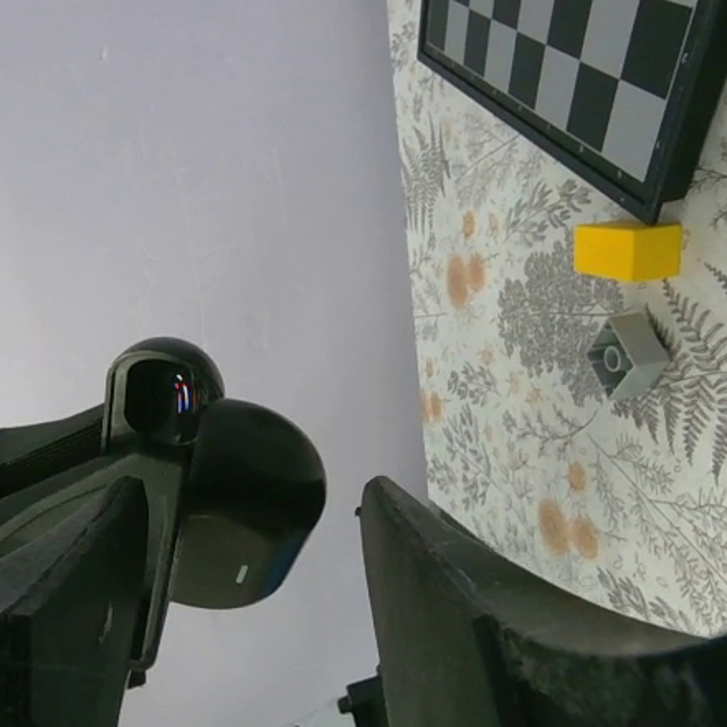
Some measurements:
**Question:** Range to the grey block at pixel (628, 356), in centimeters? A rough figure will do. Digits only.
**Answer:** 35

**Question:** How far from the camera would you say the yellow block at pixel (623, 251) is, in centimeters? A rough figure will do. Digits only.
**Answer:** 34

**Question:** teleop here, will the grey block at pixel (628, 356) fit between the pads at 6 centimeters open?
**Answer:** yep

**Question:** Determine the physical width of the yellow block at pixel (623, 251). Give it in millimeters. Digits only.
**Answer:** 27

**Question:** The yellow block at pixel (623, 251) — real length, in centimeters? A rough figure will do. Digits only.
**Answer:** 5

